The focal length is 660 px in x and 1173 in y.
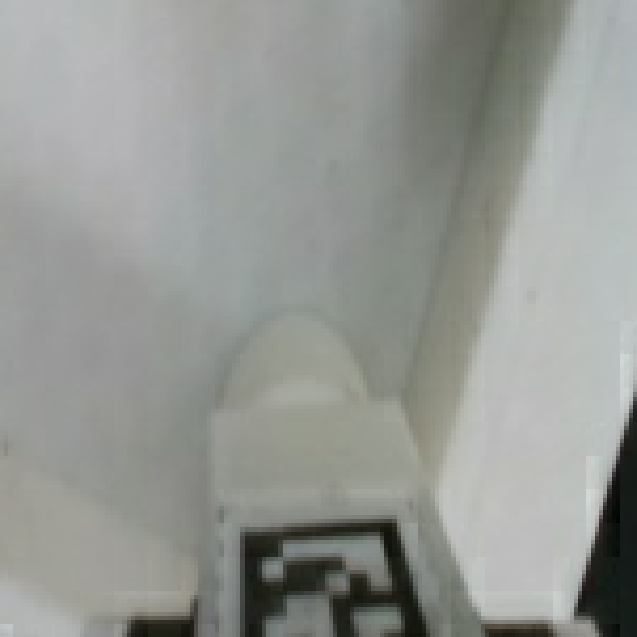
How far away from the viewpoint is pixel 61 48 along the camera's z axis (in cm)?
12.4

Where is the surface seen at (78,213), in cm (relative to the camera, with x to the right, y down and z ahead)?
(-4.7, -1.2, 12.9)

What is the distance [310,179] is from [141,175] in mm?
33

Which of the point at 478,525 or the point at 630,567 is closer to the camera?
the point at 478,525

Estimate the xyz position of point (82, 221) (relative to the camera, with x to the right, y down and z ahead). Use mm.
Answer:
(-46, -11, 129)

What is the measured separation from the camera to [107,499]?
136mm

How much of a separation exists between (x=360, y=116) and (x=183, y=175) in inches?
1.39

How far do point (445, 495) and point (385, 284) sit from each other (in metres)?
0.031

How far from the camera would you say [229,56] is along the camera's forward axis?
5.01 inches

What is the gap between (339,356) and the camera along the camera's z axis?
0.423ft

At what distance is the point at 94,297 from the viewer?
0.430 feet

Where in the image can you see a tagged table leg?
(326, 558)

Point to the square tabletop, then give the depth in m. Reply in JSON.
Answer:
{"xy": [107, 187], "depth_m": 0.129}

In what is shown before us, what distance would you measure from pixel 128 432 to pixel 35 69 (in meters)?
0.044

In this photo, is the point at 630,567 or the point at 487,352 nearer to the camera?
the point at 487,352

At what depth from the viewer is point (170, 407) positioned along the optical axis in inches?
5.32

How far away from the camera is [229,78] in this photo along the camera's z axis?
128 mm

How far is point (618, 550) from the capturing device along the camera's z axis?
14.6cm
